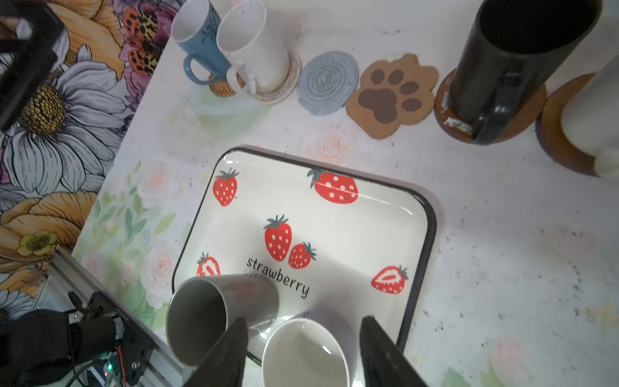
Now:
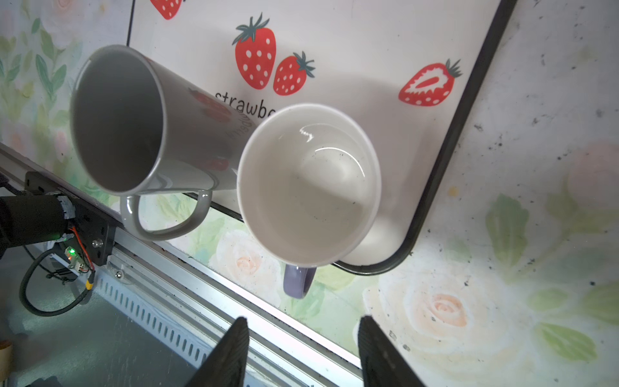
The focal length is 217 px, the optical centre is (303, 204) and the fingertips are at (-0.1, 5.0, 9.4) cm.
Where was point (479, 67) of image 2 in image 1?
[419, 272]
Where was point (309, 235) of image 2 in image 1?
out of view
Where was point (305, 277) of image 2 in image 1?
out of view
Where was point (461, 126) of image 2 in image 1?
[413, 309]
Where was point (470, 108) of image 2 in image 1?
[417, 298]
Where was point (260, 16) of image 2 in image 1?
[283, 215]
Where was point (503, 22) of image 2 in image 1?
[429, 248]
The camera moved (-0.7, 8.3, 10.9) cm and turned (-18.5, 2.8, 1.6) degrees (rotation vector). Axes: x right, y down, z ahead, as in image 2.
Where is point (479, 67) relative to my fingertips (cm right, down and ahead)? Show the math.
In image 1: (419, 272)
Lens distortion: small, but non-square pixels can throw off triangulation
Depth by eye ≈ 15.3 cm
Right of the camera ≈ 12.5 cm
Down from the camera ≈ -9.1 cm
Offset = (right, down, depth) - fingertips = (12.5, -9.1, 15.3) - (-0.1, 5.0, 9.4) = (12.6, -14.1, 5.9) cm
If I closed now, would that point be between the fingertips? no
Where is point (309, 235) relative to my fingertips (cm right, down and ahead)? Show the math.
In image 1: out of view, so can't triangulate
Depth by eye ≈ 16.8 cm
Right of the camera = (x - centre x) * depth / focal length = (309 - 303) * 16.8 / 217 = 0.5 cm
Down from the camera = (y - centre y) * depth / focal length = (235 - 204) * 16.8 / 217 = 2.4 cm
Offset = (right, down, depth) - fingertips = (0.5, 2.4, 16.8) - (-0.1, 5.0, 9.4) = (0.6, -2.6, 7.4) cm
If I closed now, would that point be between the fingertips? no
